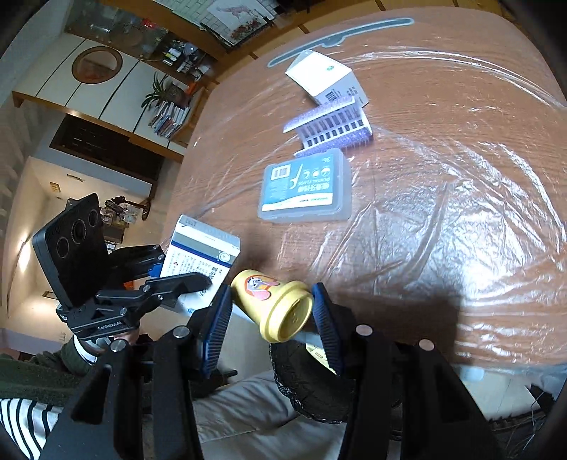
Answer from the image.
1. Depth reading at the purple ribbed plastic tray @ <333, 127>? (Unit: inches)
6.8 inches, roughly.
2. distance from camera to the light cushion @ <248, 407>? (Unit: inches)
The camera is 13.0 inches from the light cushion @ <248, 407>.
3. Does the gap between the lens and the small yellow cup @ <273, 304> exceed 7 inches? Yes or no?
No.
